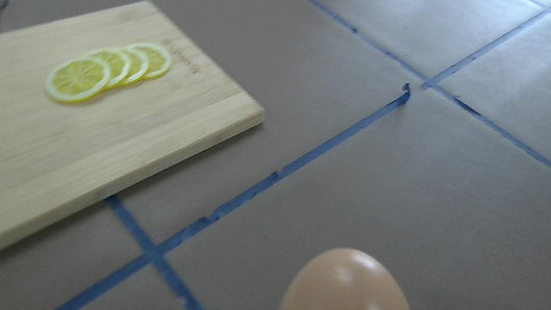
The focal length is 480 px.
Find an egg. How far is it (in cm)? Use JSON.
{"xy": [343, 298], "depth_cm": 15.1}
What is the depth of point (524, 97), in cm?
64.8
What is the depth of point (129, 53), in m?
0.528
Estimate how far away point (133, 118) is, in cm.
45.9
